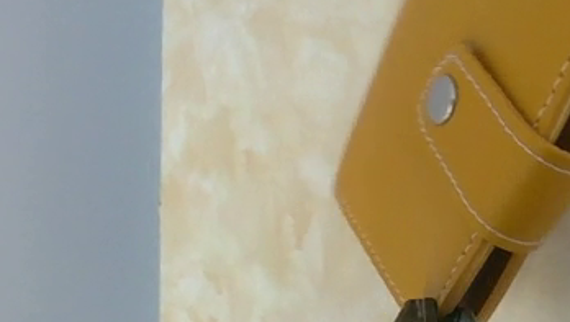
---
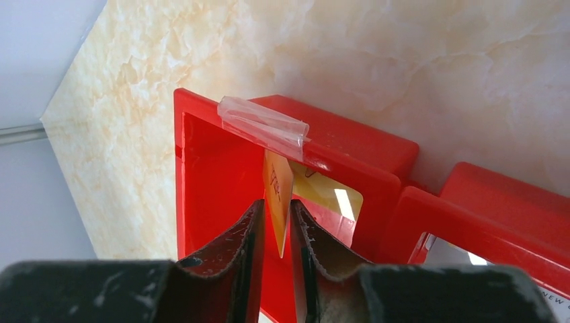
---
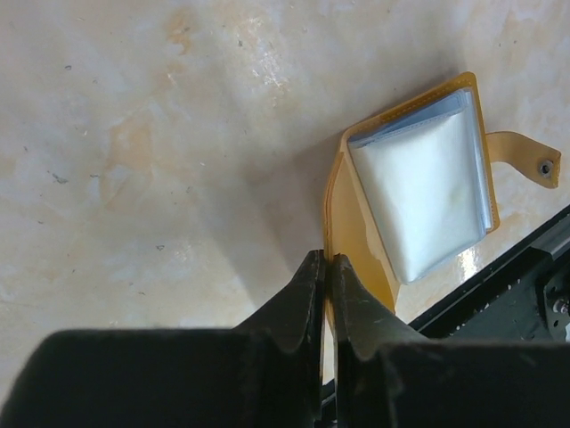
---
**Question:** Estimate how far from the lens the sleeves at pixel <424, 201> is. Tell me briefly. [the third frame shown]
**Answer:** I'd say 0.193 metres.

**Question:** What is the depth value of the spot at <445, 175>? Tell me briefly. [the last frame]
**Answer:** About 0.192 metres.

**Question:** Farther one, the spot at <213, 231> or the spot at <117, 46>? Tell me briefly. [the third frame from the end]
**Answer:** The spot at <117, 46> is the more distant one.

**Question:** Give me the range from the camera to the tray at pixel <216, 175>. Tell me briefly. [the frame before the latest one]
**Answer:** It's about 0.186 metres away.

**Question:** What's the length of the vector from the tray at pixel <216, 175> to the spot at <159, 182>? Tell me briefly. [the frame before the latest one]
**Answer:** Close to 0.214 metres.

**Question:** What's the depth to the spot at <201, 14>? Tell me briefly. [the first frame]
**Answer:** Somewhere near 0.263 metres.

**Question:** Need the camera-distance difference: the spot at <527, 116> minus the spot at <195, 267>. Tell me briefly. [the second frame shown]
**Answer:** By about 0.060 metres.

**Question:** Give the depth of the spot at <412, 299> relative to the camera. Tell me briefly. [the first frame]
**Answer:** Roughly 0.143 metres.

